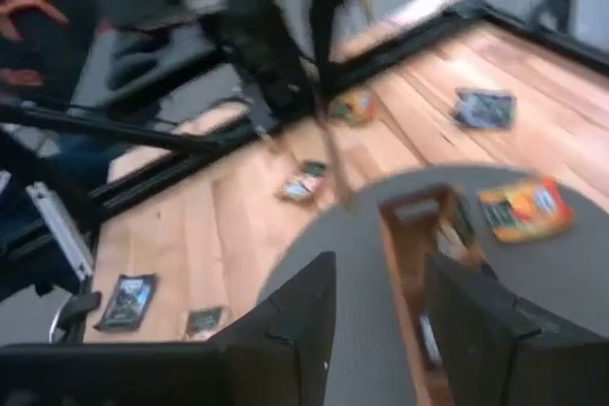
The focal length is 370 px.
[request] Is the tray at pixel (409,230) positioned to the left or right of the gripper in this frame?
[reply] From what I can see, right.
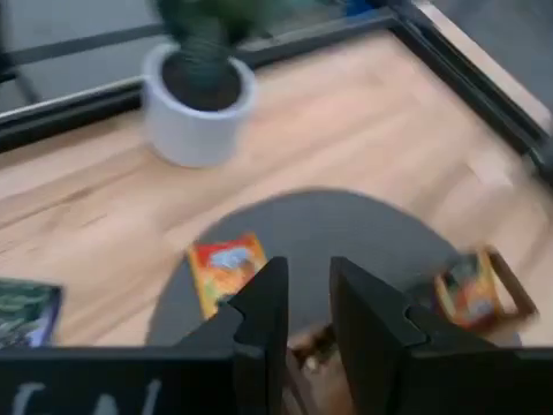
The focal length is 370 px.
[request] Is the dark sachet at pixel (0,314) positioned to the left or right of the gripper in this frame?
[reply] From what I can see, left.
